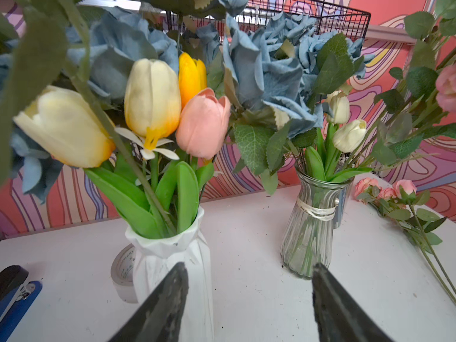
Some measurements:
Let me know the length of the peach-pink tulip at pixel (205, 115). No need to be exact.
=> 5cm
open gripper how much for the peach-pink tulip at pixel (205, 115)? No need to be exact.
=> 3cm
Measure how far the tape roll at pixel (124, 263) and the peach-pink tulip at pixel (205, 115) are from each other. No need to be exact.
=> 38cm
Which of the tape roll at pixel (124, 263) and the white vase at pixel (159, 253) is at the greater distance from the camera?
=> the tape roll
